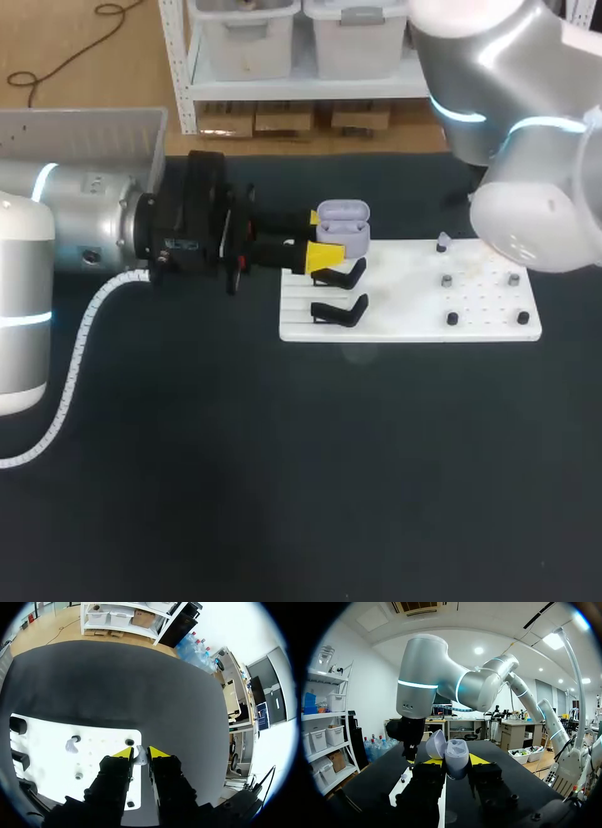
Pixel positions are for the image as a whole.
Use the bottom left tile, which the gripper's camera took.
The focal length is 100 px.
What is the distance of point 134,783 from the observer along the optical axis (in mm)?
129

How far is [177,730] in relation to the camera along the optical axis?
0.604ft

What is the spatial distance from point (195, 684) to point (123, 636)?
55.83 inches

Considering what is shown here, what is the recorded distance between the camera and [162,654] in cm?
21.9

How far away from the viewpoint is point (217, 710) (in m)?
0.26

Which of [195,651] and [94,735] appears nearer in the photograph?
[94,735]

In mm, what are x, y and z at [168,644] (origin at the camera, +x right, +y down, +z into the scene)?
(401, -1122, 1337)

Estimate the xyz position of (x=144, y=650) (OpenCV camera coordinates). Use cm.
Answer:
(0.1, -14.2, 20.1)

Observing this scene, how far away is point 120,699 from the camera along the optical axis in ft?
0.52

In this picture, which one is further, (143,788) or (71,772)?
(143,788)

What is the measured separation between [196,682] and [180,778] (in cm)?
25.3

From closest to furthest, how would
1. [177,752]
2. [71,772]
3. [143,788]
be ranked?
[71,772] < [143,788] < [177,752]

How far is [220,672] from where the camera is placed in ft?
6.27

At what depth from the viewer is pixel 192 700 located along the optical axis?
0.713 ft

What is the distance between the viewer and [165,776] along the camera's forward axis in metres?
0.06

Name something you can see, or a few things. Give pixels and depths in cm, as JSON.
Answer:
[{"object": "small lavender earbud", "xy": [140, 757], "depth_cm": 9.5}]

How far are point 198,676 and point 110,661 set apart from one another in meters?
0.25

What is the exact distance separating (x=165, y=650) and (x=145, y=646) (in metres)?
0.34
